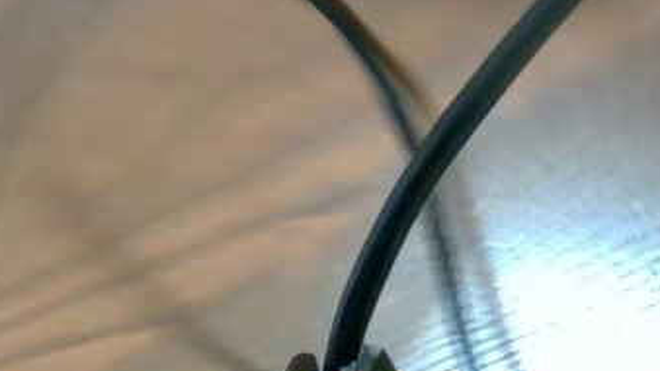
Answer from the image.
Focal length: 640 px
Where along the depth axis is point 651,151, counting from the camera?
Depth: 0.173m.
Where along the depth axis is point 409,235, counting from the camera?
Depth: 0.199m.
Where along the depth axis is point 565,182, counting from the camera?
Depth: 0.183m.
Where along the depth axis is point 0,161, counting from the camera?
Depth: 0.252m.
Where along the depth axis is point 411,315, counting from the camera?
Depth: 0.208m.
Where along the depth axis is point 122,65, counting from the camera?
Depth: 0.223m.
